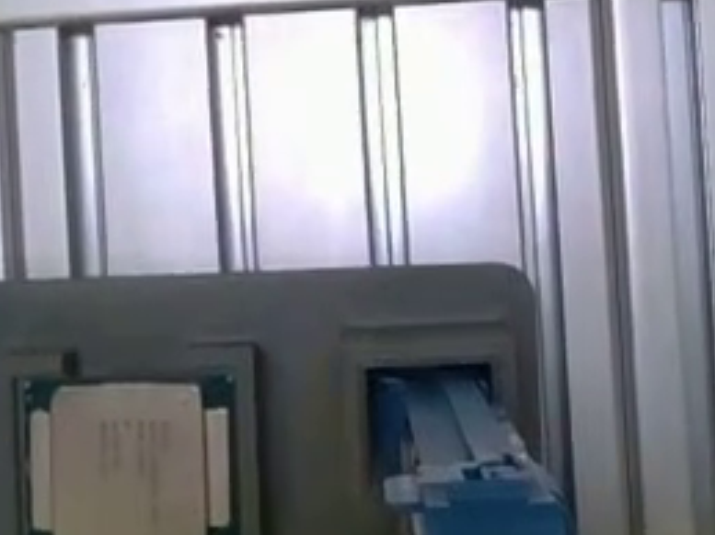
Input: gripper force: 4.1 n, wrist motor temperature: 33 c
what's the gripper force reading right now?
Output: 4.1 n
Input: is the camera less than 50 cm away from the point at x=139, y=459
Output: Yes.
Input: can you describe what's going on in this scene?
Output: a grey holder with raised square frames sits on a ribbed metal surface. the left frame has a silver-topped chip with green edges in it, and a blue piece that looks like part of a gripper reaches in over the opening on the right. a bright reflection shines off the metal near the top.
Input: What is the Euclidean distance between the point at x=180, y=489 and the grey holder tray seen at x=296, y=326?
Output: Approximately 4.8 cm.
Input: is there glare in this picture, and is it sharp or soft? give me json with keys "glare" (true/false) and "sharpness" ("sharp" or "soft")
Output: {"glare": true, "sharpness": "soft"}
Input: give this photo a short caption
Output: chip in a grey holder beside a blue gripper part
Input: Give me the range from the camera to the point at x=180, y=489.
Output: Approximately 26.5 cm.
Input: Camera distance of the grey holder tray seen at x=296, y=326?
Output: Approximately 27.6 cm.
